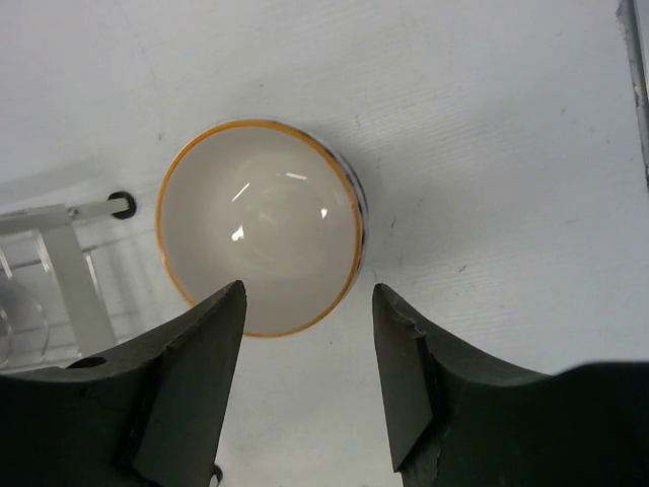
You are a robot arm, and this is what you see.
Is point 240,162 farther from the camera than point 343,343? No
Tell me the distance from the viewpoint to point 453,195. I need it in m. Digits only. 0.282
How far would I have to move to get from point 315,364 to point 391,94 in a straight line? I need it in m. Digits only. 0.218
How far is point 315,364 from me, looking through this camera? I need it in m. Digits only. 0.330
